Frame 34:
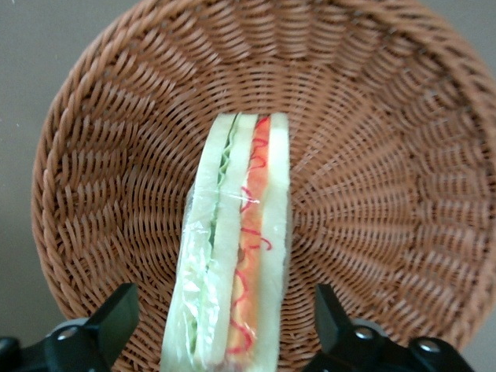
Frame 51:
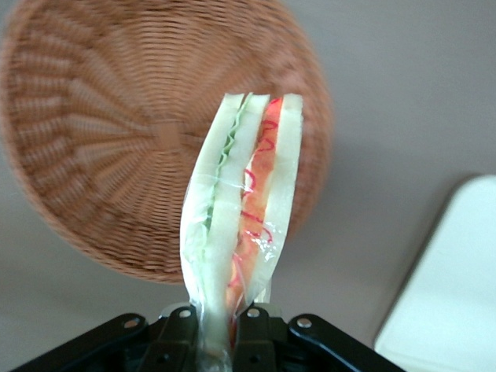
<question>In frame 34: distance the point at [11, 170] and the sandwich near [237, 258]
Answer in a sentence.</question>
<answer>They're about 20.5 cm apart.</answer>
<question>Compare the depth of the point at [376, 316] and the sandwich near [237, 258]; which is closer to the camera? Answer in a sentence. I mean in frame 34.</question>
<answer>The sandwich near [237, 258] is the nearer one.</answer>
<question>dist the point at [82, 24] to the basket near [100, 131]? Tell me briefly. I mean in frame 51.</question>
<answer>Around 9.8 cm, point to point.</answer>
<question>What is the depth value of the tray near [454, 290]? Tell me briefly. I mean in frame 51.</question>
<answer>About 34.9 cm from the camera.</answer>
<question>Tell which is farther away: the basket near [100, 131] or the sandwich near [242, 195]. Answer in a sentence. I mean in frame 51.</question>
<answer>It would be the basket.</answer>
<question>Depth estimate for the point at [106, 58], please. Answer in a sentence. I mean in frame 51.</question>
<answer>I'd estimate 29.6 cm.</answer>
